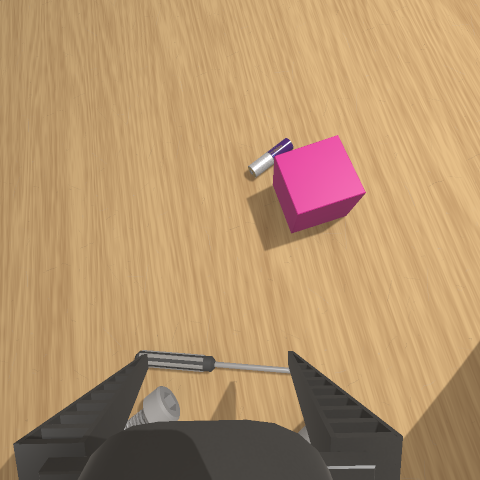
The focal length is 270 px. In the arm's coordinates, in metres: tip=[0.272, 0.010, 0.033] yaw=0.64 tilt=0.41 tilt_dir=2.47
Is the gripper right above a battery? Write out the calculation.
Battery: pixel (268, 157)
Spot straight below the gripper: (234, 342)
Error right in the image ~ 0.041 m
Error up in the image ~ 0.180 m
Image right, in the arm's axes = (cos(yaw), sin(yaw)) = (cos(0.64), sin(0.64)) = (0.802, 0.597)
Image up, in the arm's axes = (-sin(yaw), cos(yaw)) = (-0.597, 0.802)
Move = error right * image right + error up * image up = 0.041 * (0.802, 0.597) + 0.180 * (-0.597, 0.802) = (-0.075, 0.169) m
Target = tip + move = (0.272, 0.010) + (-0.075, 0.169) = (0.197, 0.179) m
Length of the move = sqrt((-0.075)**2 + 0.169**2) = 0.185 m
Lined up (within 0.02 m)? 0.185 >= 0.02, so no
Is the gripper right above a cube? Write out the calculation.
Cube: pixel (316, 184)
Spot straight below the gripper: (234, 342)
Error right in the image ~ 0.077 m
Error up in the image ~ 0.126 m
Image right, in the arm's axes = (cos(yaw), sin(yaw)) = (cos(0.64), sin(0.64)) = (0.802, 0.597)
Image up, in the arm's axes = (-sin(yaw), cos(yaw)) = (-0.597, 0.802)
Move = error right * image right + error up * image up = 0.077 * (0.802, 0.597) + 0.126 * (-0.597, 0.802) = (-0.013, 0.147) m
Target = tip + move = (0.272, 0.010) + (-0.013, 0.147) = (0.259, 0.157) m
Length of the move = sqrt((-0.013)**2 + 0.147**2) = 0.148 m
Lined up (within 0.02 m)? 0.148 >= 0.02, so no
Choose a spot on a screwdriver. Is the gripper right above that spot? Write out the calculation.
Screwdriver: pixel (198, 362)
Spot straight below the gripper: (234, 342)
Error right in the image ~ -0.031 m
Error up in the image ~ -0.015 m
Image right, in the arm's axes = (cos(yaw), sin(yaw)) = (cos(0.64), sin(0.64)) = (0.802, 0.597)
Image up, in the arm's axes = (-sin(yaw), cos(yaw)) = (-0.597, 0.802)
Move = error right * image right + error up * image up = -0.031 * (0.802, 0.597) + (-0.015) * (-0.597, 0.802) = (-0.016, -0.031) m
Target = tip + move = (0.272, 0.010) + (-0.016, -0.031) = (0.256, -0.021) m
Length of the move = sqrt((-0.016)**2 + (-0.031)**2) = 0.035 m
Lined up (within 0.02 m)? 0.035 >= 0.02, so no
